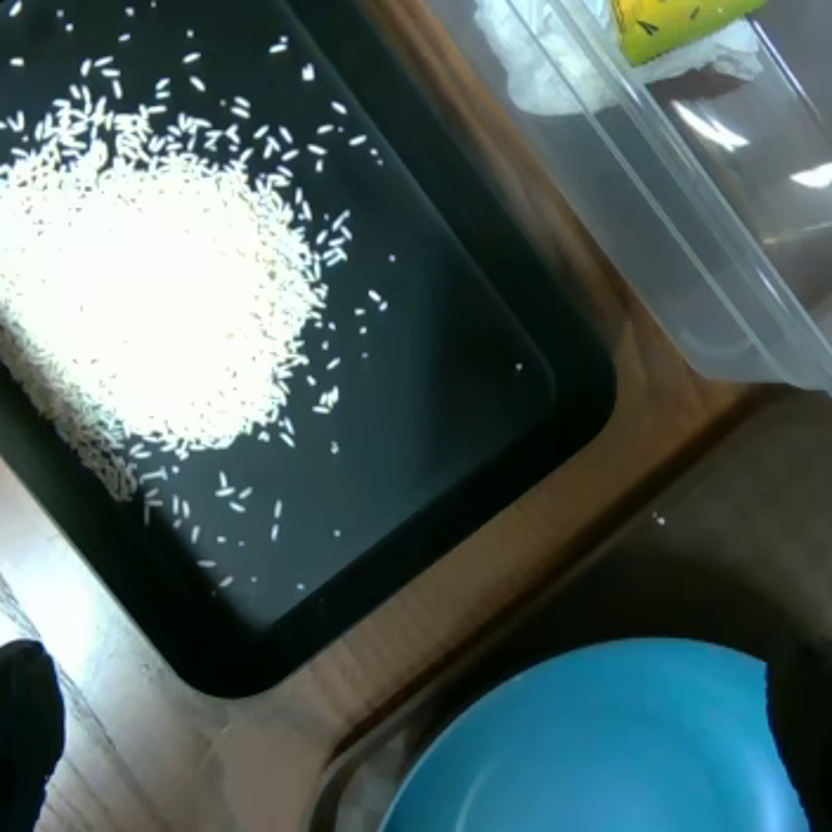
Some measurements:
Operator: What two moves in the plane at right angles to the fingers would put the TCP in line with the yellow-green wrapper? I need it in centimeters.
Robot: right 9.3 cm / up 7.8 cm
Operator: how far forward along the gripper's axis is the yellow-green wrapper relative to the finger tips
I need it in centimeters.
Robot: approximately 23.8 cm
Operator: left or right for the black tray at column 481, row 386
Robot: right
Operator: How much does the wrist need to advance for the fingertips to be even with the black tray at column 481, row 386? I need it in centimeters.
Robot: approximately 21.0 cm
